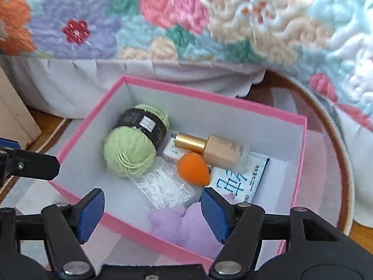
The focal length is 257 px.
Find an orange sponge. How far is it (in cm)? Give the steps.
Location: (193, 169)
Edge pixels: (182, 179), (206, 163)
Size in the image = sqrt((206 - 182)**2 + (179 - 163)**2) = 29 px
True size ~ 3.9 cm
Distance from the camera = focal length * true size / size in the image = 257 * 3.9 / 29 = 34.6 cm
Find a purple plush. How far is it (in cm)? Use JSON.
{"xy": [190, 224], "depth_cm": 29.0}
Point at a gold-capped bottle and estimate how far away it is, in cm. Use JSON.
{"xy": [214, 150], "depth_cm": 34.6}
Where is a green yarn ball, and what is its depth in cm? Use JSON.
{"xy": [131, 154], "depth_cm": 35.3}
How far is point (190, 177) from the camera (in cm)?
34.6
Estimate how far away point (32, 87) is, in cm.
48.7
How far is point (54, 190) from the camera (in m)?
0.409
